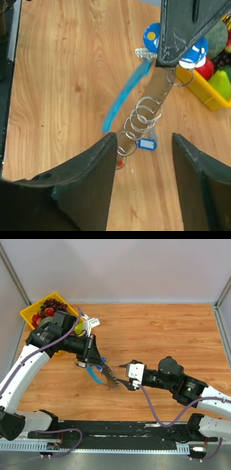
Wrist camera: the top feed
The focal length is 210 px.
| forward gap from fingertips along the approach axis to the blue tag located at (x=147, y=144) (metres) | 0.145 |
